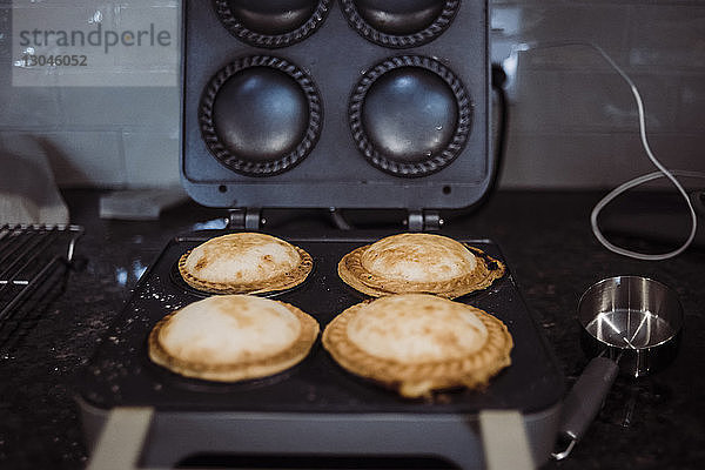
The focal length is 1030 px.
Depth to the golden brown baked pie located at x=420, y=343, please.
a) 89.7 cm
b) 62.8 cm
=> b) 62.8 cm
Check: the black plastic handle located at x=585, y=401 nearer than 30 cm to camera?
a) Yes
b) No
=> b) No
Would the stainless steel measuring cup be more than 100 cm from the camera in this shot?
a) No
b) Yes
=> a) No
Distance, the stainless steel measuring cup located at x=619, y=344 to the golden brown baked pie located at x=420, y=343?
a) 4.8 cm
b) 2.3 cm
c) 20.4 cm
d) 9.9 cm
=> c) 20.4 cm
